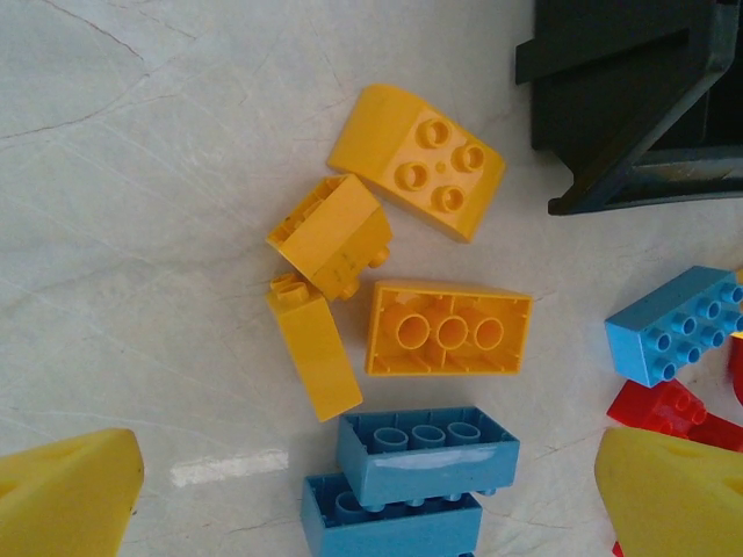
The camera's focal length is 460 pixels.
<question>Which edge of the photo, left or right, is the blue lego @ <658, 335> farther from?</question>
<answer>Left.</answer>
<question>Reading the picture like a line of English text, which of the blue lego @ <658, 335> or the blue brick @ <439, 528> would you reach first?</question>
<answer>The blue brick.</answer>
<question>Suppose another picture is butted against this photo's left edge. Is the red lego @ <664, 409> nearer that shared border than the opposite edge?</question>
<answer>No.</answer>
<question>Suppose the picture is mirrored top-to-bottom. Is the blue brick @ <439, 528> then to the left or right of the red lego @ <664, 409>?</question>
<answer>Left.</answer>
